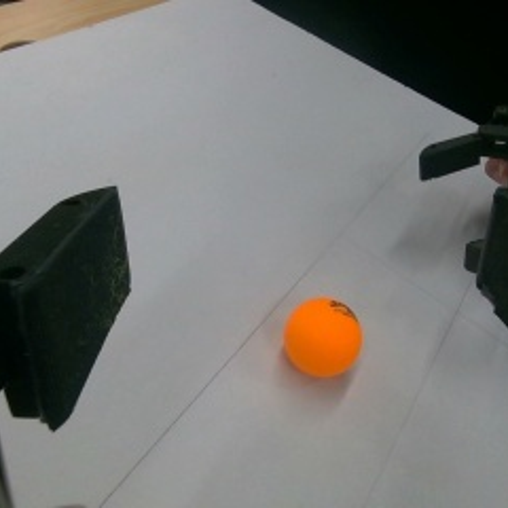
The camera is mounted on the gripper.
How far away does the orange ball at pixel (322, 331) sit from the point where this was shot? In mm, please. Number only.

221

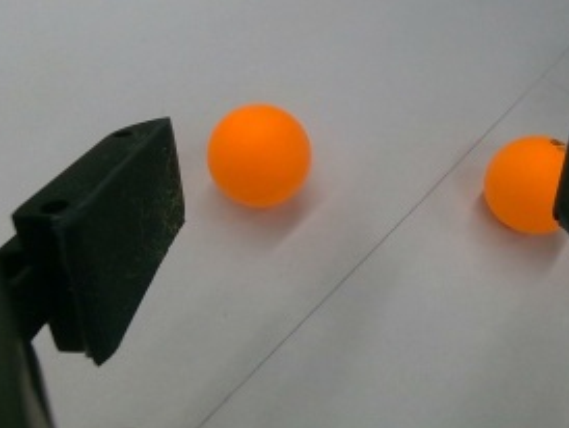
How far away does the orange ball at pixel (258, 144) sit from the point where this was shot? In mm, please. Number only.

162

